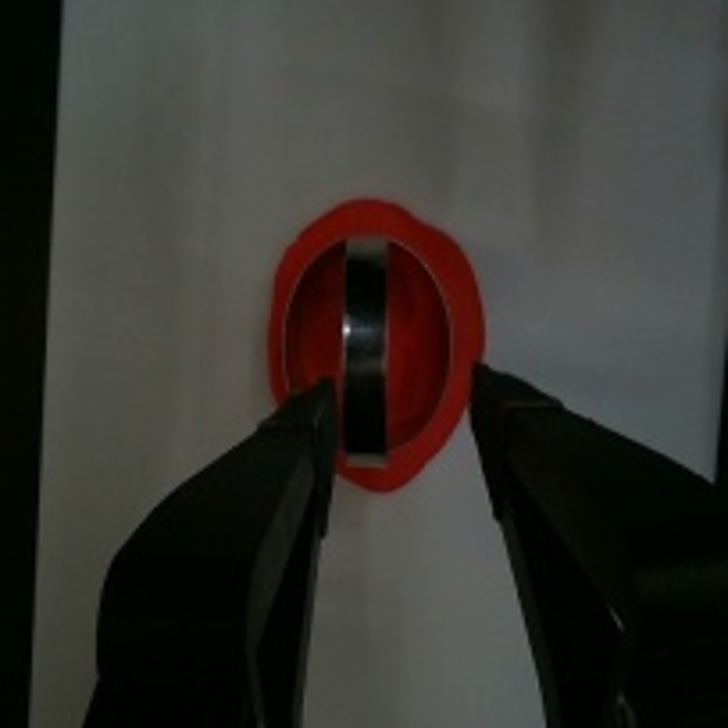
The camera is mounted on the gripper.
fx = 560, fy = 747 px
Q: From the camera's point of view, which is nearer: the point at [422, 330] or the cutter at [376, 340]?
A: The cutter at [376, 340] is the nearer one.
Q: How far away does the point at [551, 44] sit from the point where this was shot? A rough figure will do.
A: Around 0.23 m.
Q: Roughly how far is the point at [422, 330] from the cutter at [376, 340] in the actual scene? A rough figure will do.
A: Estimated: 0.07 m.
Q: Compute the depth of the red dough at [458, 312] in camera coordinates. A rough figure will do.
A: I'd say 0.22 m.
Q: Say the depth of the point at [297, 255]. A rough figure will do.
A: I'd estimate 0.22 m.
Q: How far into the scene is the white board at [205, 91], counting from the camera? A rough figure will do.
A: Roughly 0.22 m from the viewpoint.
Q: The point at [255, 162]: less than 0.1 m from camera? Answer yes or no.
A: no
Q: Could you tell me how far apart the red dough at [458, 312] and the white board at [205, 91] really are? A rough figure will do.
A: 0.12 m
